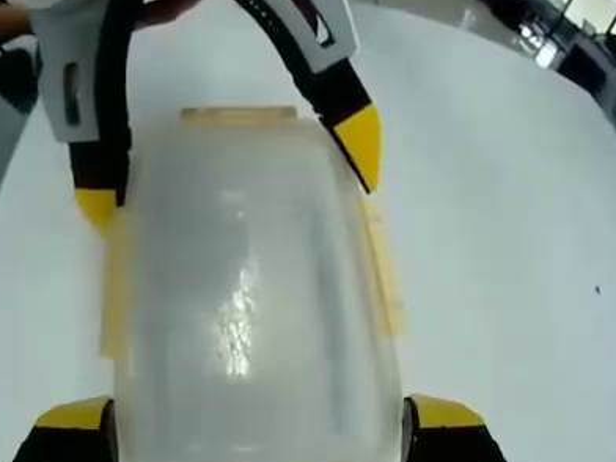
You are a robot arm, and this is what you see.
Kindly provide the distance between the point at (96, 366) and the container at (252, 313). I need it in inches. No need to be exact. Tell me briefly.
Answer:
Looks like 4 in.
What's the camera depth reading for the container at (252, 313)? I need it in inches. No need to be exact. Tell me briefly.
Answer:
Roughly 7 in from the viewpoint.
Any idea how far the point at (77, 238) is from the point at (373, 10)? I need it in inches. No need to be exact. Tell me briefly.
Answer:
The distance is about 21 in.
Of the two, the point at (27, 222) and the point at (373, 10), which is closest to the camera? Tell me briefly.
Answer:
Pretty sure it's the point at (27, 222).
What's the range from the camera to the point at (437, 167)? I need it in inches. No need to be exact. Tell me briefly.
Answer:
Looks like 11 in.
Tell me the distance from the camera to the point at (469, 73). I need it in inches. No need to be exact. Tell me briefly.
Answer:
Roughly 16 in.
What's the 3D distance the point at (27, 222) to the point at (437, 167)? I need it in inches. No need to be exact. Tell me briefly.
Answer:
~14 in
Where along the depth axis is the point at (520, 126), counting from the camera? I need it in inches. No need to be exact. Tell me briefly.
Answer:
15 in from the camera.
